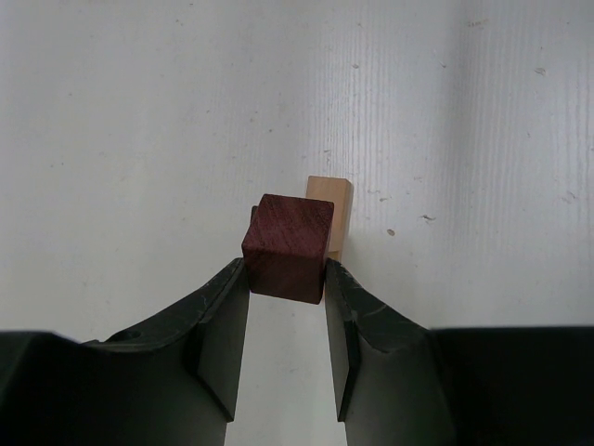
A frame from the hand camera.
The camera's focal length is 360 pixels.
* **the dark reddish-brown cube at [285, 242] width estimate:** 1.2 in
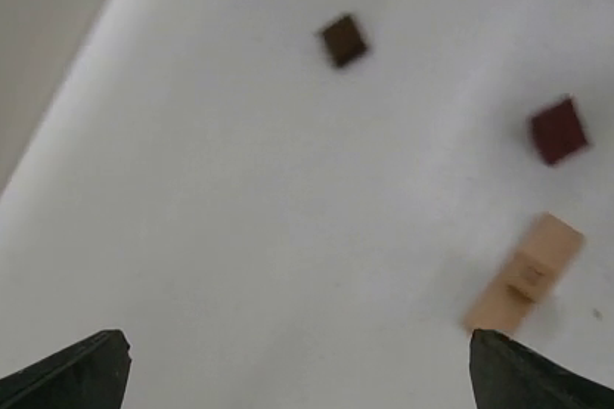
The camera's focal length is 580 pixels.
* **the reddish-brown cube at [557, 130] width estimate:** 1.2 in
